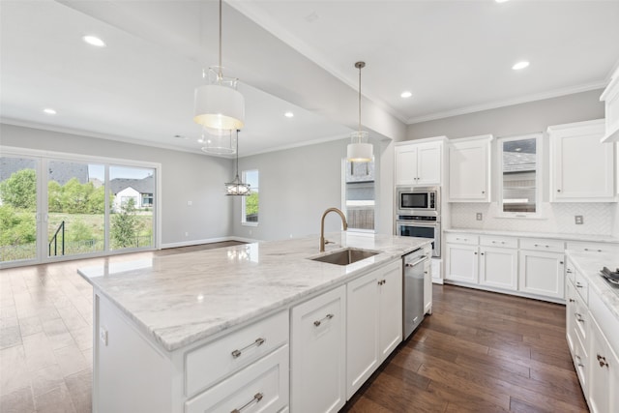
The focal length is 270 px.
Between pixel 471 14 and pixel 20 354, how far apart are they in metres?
4.90

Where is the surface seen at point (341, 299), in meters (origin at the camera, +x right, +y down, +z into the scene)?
(0.19, 0.56, 1.58)

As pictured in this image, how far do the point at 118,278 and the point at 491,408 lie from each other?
2.41m

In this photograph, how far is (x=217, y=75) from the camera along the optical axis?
5.58ft

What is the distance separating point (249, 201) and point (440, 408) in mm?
7478

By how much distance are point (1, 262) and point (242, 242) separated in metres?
5.05

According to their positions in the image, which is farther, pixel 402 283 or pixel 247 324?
pixel 402 283

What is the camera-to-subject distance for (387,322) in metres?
2.12

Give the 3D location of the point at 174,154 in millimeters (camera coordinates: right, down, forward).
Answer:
(-3796, -1470, 7457)

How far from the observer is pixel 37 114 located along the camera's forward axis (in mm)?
4789

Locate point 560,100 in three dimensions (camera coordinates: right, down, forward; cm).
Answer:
(357, -151, 377)

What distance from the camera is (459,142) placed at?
4332mm

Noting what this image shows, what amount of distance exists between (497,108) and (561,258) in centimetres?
239

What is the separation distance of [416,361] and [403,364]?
12 cm

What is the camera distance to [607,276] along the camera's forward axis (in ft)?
4.83

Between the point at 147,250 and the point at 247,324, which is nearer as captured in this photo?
the point at 247,324

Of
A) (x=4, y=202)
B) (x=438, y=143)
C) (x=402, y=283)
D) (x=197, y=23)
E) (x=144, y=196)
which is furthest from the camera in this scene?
(x=144, y=196)

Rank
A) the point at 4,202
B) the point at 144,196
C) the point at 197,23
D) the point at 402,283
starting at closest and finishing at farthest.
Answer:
the point at 197,23, the point at 402,283, the point at 4,202, the point at 144,196

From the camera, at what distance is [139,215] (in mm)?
6879

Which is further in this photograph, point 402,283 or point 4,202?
point 4,202

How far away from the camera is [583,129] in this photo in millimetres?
3350

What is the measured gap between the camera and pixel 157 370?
952 millimetres

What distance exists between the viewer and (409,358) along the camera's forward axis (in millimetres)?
2256
